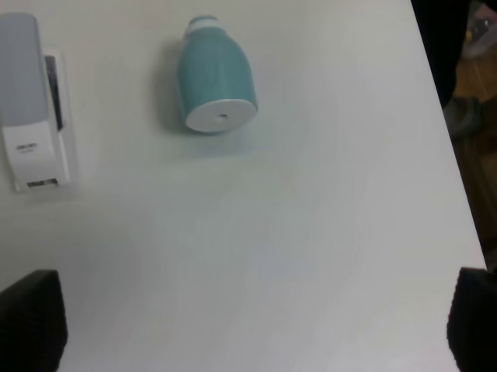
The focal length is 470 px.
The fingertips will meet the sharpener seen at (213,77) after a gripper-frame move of 0.028m left, 0.017m up and 0.256m forward.
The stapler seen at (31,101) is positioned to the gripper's left.
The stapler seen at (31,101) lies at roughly 0.355m from the camera.
